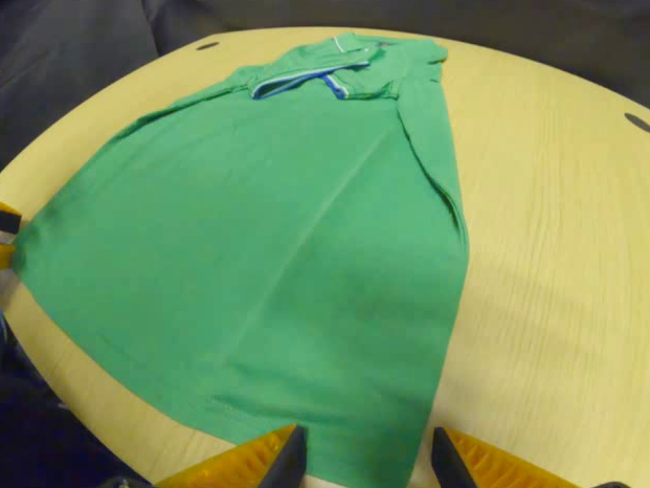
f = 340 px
### Of the two, the spot at [304, 92] and the spot at [453, 137], which is closest to the camera?
The spot at [453, 137].

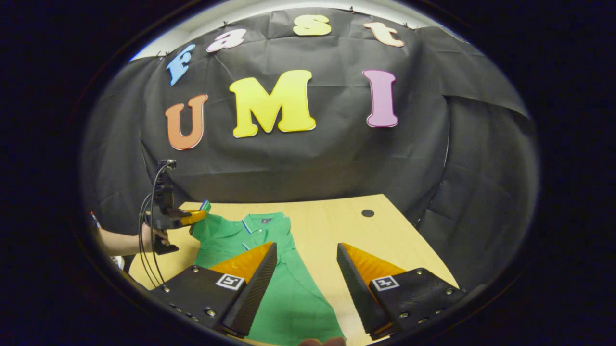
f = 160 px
### Of the two, the spot at [185, 169] and the spot at [414, 98], which is closest to the camera?
The spot at [414, 98].

